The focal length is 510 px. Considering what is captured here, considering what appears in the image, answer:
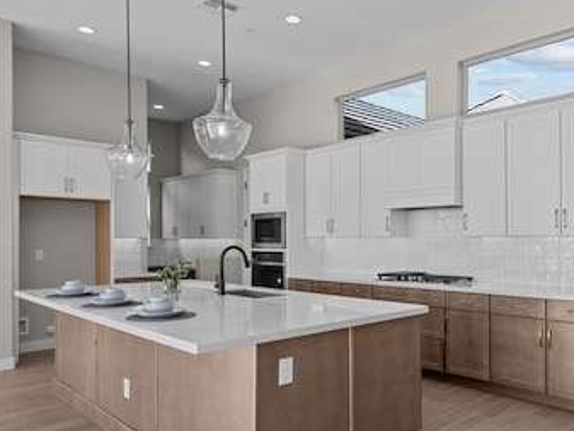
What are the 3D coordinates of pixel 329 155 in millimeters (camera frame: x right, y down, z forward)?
(521, -688, 6036)

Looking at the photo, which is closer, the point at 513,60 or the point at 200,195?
the point at 513,60

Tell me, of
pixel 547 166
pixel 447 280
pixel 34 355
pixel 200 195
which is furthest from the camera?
pixel 200 195

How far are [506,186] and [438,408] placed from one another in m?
1.93

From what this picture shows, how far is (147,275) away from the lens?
6.97 metres

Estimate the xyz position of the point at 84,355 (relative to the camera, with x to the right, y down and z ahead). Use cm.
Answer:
(-145, 103, 399)

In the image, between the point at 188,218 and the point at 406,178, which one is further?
the point at 188,218

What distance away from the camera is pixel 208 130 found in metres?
3.35

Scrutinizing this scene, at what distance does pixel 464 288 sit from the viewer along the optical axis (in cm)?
411

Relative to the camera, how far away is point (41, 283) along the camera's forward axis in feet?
21.1

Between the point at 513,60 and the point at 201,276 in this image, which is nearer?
the point at 513,60

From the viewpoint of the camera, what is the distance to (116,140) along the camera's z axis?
6.85m

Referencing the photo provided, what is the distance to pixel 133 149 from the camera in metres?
4.42

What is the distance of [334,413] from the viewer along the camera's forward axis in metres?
2.54

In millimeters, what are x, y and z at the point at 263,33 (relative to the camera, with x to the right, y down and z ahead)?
(-207, -1862, 5518)

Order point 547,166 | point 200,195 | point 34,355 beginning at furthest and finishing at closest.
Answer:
point 200,195, point 34,355, point 547,166

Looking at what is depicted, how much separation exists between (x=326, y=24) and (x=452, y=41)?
1.26 metres

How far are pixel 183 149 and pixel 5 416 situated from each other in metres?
5.90

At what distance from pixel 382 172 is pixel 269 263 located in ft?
6.43

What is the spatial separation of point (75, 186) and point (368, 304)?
4254mm

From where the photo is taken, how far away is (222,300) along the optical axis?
3441 millimetres

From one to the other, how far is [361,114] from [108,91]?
3.14m

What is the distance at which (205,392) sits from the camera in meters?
2.60
